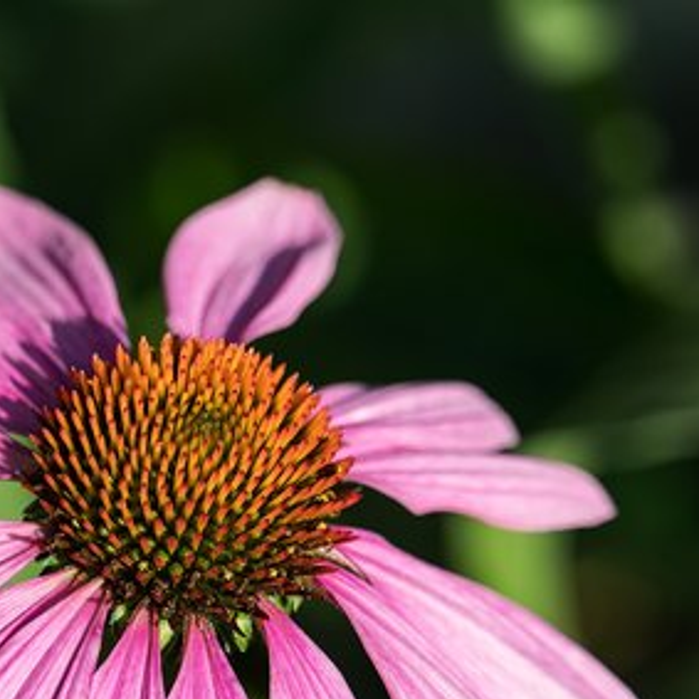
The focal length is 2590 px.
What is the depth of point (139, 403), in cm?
25.1
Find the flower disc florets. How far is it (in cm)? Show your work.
Position in the image: (188, 480)
Endpoints: (33, 450), (349, 505)
Apparent size = √((349 − 33)² + (505 − 450)²) = 321 px
Real size ≈ 3.1 cm
Depth = focal length × real size ÷ apparent size = 2590 × 3.1 ÷ 321 = 25.0 cm
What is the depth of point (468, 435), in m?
0.273
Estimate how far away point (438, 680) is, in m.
0.241
